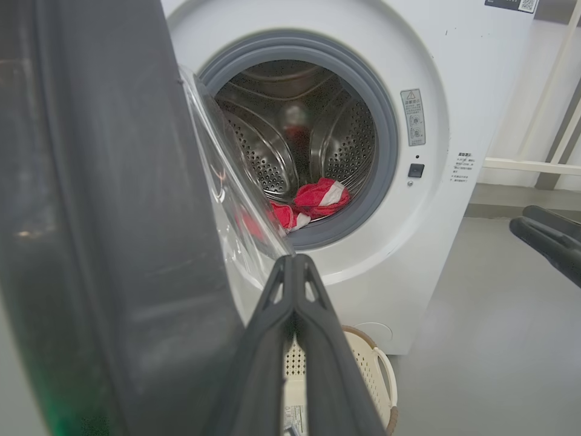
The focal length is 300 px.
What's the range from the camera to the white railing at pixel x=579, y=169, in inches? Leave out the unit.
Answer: 47.1
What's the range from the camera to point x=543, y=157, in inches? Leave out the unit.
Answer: 49.8
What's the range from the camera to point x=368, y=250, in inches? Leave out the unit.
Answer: 20.3
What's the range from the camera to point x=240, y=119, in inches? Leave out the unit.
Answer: 29.7
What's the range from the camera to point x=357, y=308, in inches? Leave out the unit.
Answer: 22.5
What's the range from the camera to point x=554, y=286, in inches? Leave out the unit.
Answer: 33.8
